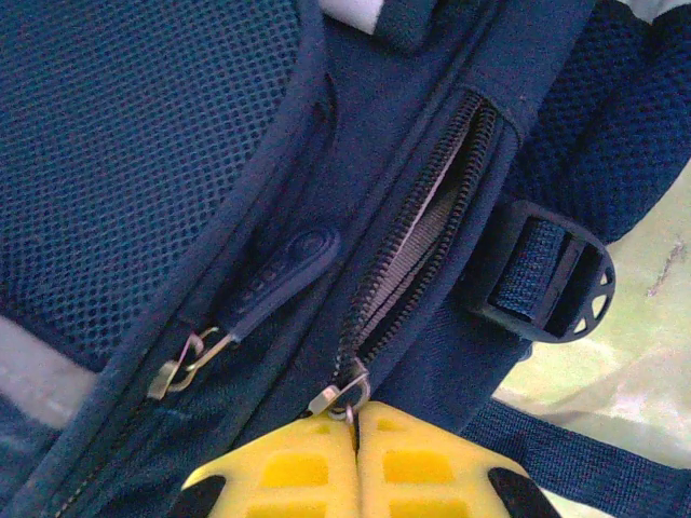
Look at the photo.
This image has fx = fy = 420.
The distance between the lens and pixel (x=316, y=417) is 83 mm.
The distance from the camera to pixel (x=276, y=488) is 60 mm.
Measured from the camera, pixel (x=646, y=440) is 163 mm away.
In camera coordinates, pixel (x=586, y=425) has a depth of 167 mm.
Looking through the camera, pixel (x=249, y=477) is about 63 mm away.
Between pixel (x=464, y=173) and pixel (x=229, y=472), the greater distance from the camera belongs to pixel (x=464, y=173).
